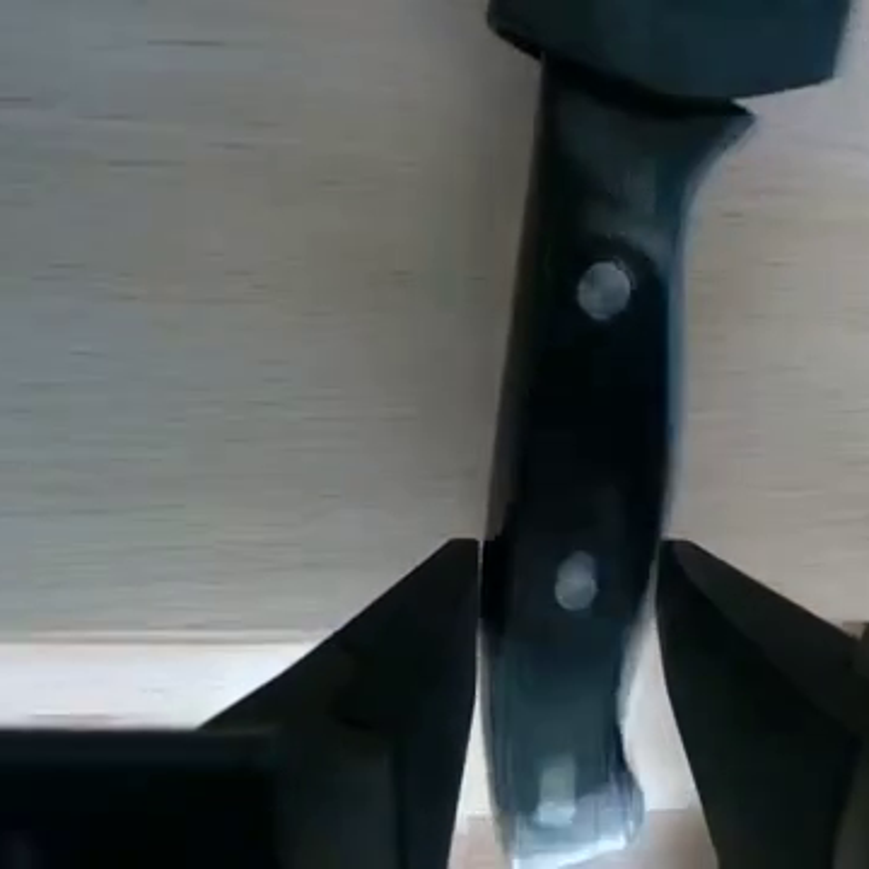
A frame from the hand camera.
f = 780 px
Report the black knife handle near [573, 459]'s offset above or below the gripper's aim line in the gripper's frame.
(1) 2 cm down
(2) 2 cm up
2
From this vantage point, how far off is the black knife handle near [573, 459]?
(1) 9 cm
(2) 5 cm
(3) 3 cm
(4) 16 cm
1
